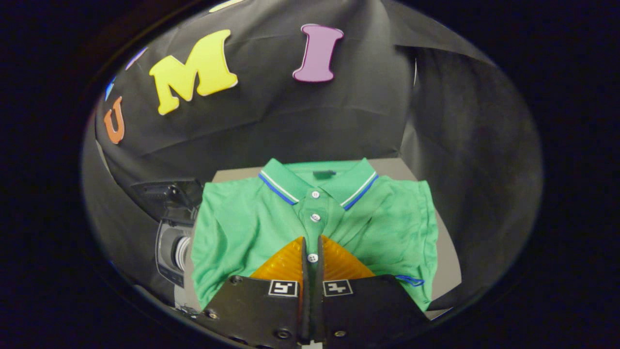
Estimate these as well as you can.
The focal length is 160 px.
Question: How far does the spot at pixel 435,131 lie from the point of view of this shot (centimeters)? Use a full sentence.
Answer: The distance from the camera to the spot at pixel 435,131 is 37.0 cm.

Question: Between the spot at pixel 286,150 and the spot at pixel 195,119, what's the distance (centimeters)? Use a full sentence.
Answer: As the crow flies, the spot at pixel 286,150 to the spot at pixel 195,119 is 40.8 cm.

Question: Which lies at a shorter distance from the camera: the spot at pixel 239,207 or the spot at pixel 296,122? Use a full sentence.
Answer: Of the spot at pixel 239,207 and the spot at pixel 296,122, the lower depth value goes to the spot at pixel 239,207.

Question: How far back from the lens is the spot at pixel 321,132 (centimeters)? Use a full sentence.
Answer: The distance between the lens and the spot at pixel 321,132 is 57.0 cm.

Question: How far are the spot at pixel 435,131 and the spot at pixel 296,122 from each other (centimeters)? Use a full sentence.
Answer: The Euclidean distance from the spot at pixel 435,131 to the spot at pixel 296,122 measures 49.3 cm.

